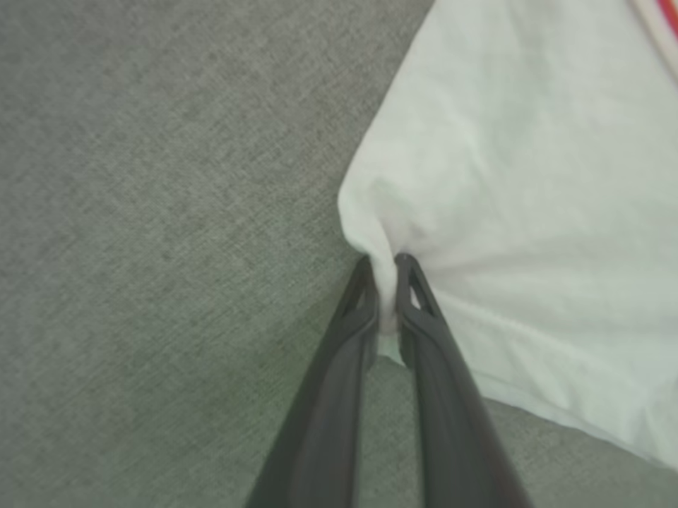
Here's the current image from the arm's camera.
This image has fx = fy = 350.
### So how far is pixel 111,185 from pixel 216,441, in cm? No need to be exact.
Approximately 8 centimeters.

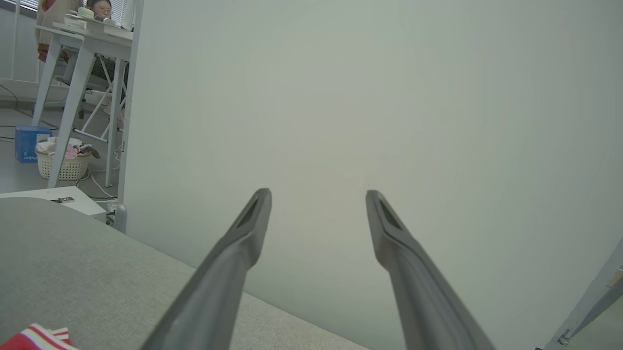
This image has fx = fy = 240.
### So how far is pixel 533,334 from pixel 321,253, in cm? No need to be exact.
Approximately 45 centimeters.

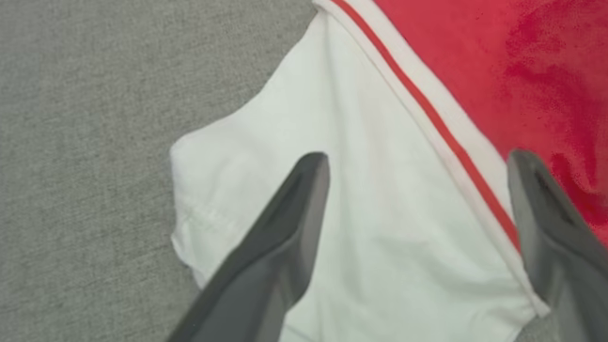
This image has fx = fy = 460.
### So how far is pixel 24,328 from pixel 53,101, in cm? No need to be exact.
Approximately 9 centimeters.

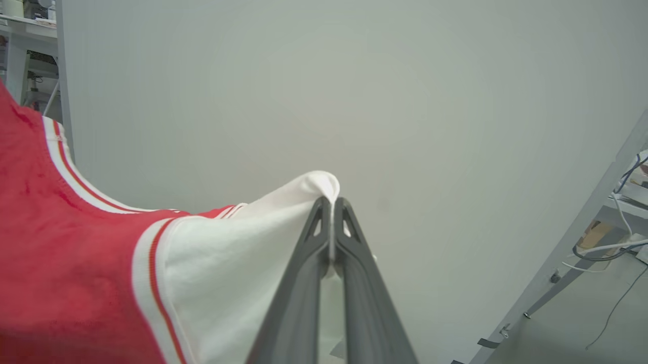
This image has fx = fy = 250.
### So how far is pixel 151,183 from pixel 408,285, in cm? No need to be exact.
Approximately 68 centimeters.

